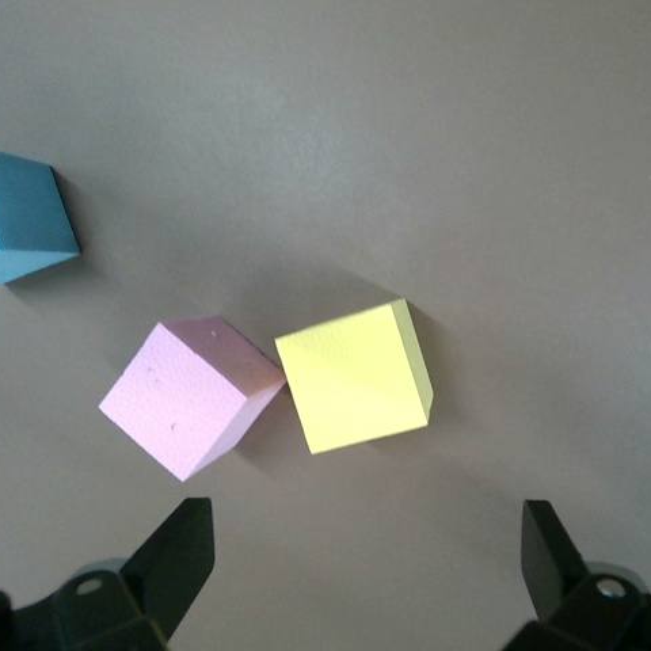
Tap the yellow block at <356, 369> on its right side, camera view. Does the yellow block at <356, 369> end up farther or closer, relative to the pink block at <195, 387>?
closer
If the picture were reflected across its vertical centre line, is the yellow block at <356, 369> then to the right or left of the pink block at <195, 387>?
left
